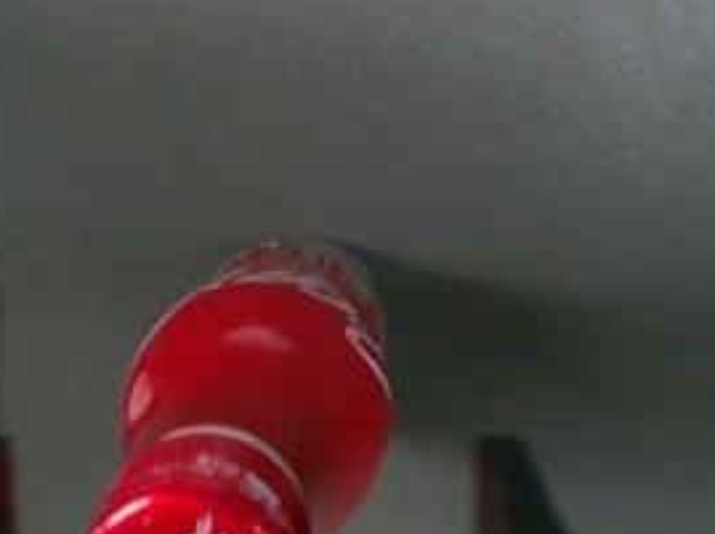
**I need to know if the coke bottle at pixel (x=243, y=482) is closer than 8.1 cm to the camera.**
No

**Work out how far the point at (x=349, y=450) is from the camera's viewpoint. No need to be exact.**
19 cm

**How far into the scene is the point at (x=705, y=35), counting from the camera? No need to be exact.**
30 cm

**Compute the depth of the point at (x=285, y=439) in camera coordinates. No need to be exact.**
17 cm

